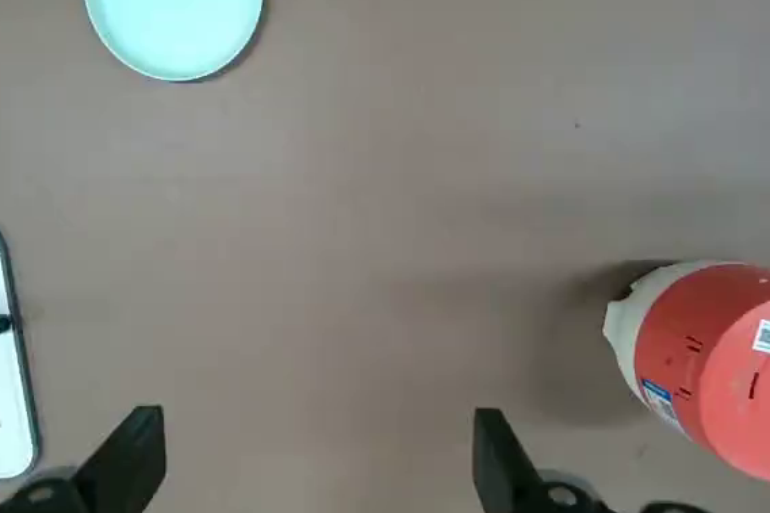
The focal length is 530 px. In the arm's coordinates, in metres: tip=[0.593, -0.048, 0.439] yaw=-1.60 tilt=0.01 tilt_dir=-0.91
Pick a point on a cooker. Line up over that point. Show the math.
Cooker: at (715, 366)
Going straight down, the gripper lands at: (346, 243)
Error right in the picture ≈ 0.305 m
Error up in the picture ≈ -0.083 m
Picture right, in the arm's axes = (cos(yaw), sin(yaw)) = (cos(-1.60), sin(-1.60)) = (-0.029, -1.000)
Picture up, in the arm's axes = (-sin(yaw), cos(yaw)) = (1.000, -0.029)
Move = error right × picture right + error up × picture up = 0.305 × (-0.029, -1.000) + (-0.083) × (1.000, -0.029) = (-0.092, -0.303) m
New position = tip + move = (0.593, -0.048) + (-0.092, -0.303) = (0.501, -0.351) m
Distance to move = √((-0.092)² + (-0.303)²) = 0.317 m
Lined up already (within 0.02 m)? 0.317 ≥ 0.02, so no
